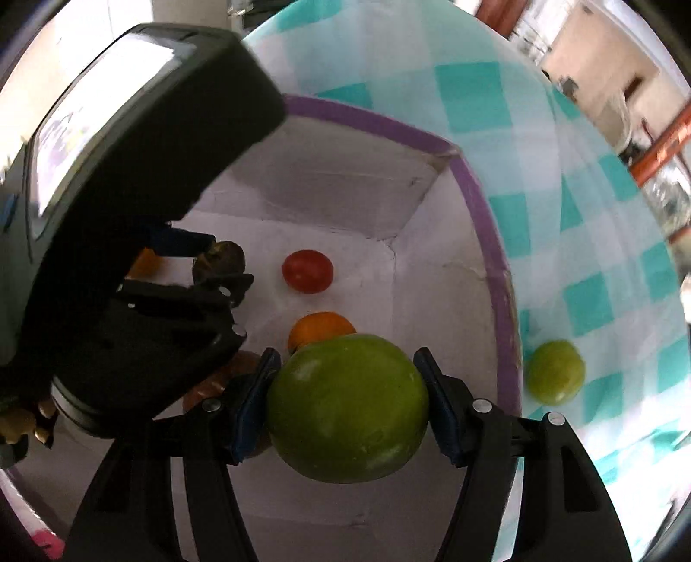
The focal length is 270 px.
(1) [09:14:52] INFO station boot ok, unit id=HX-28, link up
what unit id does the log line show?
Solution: HX-28
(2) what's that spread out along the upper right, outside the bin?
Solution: a teal and white checked cloth
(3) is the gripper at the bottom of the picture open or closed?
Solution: closed around a green fruit
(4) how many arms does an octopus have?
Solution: eight
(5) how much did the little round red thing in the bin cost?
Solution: can't tell its price from a photo.
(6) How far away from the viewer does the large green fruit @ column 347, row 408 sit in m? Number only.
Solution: 0.075
